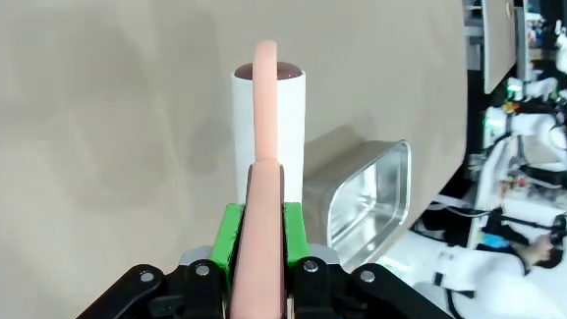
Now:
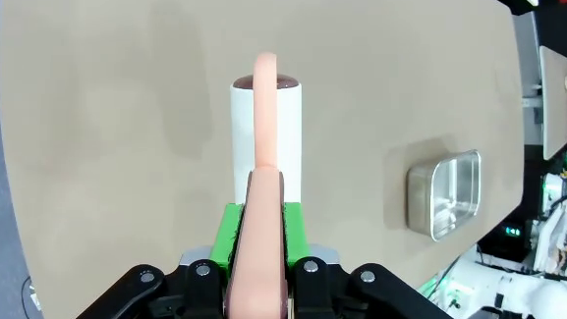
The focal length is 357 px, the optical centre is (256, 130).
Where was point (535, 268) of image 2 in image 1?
[477, 207]
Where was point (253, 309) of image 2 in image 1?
moved
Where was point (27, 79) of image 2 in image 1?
out of view
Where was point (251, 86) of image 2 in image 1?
moved
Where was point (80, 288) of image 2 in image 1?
out of view
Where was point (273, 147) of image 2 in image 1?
moved
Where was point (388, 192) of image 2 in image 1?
hidden
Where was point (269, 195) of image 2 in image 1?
moved
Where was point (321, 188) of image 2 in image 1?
hidden
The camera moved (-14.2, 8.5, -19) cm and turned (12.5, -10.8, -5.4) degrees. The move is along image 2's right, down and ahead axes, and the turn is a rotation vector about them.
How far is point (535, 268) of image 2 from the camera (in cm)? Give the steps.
In image 1: (477, 207)
Lens distortion: too large to triangulate
Depth by eye ≈ 143.2 cm
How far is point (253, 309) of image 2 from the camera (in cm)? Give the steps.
In image 1: it moved, so can't triangulate
Depth by eye ≈ 9.4 cm
